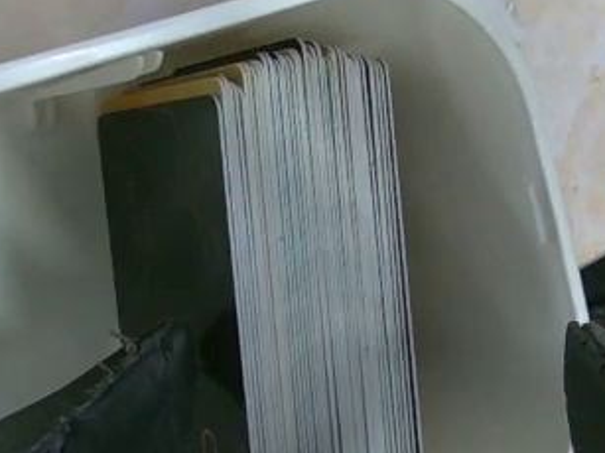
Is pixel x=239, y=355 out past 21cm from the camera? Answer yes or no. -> No
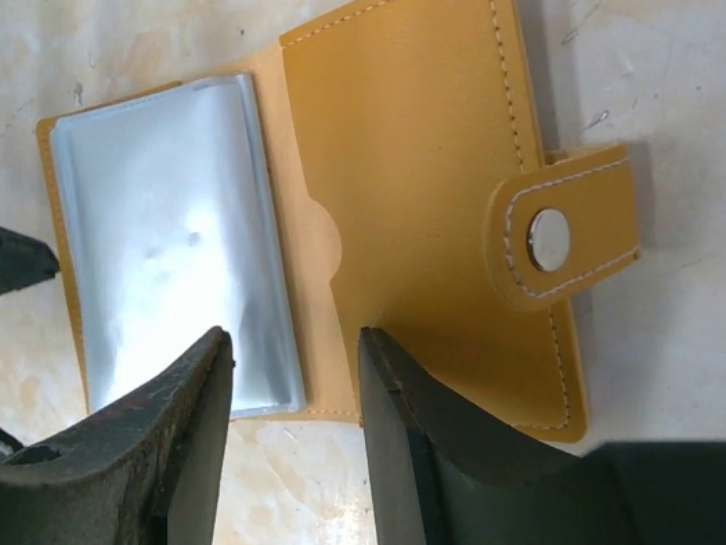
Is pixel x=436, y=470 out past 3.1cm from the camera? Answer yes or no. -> Yes
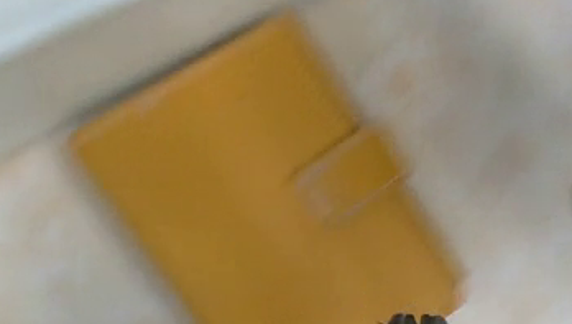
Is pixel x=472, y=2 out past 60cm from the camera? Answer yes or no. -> No
